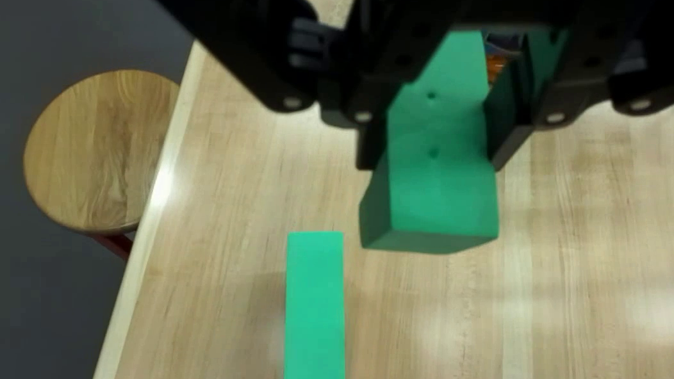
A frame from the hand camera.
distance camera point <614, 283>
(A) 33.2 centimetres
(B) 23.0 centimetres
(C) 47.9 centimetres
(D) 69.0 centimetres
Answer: A
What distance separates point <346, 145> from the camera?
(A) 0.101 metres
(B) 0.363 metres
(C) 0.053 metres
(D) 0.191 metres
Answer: B
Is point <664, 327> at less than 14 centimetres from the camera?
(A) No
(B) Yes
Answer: A
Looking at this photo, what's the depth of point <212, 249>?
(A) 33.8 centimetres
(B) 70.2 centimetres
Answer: A
